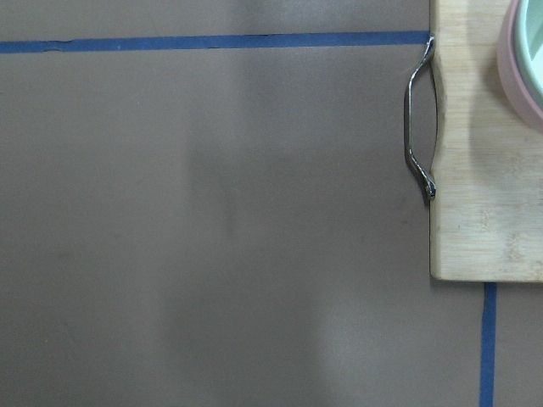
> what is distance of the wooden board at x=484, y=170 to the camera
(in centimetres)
27.6 cm from the camera.
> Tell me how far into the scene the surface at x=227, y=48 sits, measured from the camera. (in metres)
Roughly 0.309 m from the viewpoint.
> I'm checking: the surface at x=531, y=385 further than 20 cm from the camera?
yes
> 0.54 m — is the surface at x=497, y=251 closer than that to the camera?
yes
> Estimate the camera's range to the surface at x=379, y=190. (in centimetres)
The depth is 29.9 cm.
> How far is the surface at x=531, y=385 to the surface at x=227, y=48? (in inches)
Looks like 13.6 in.
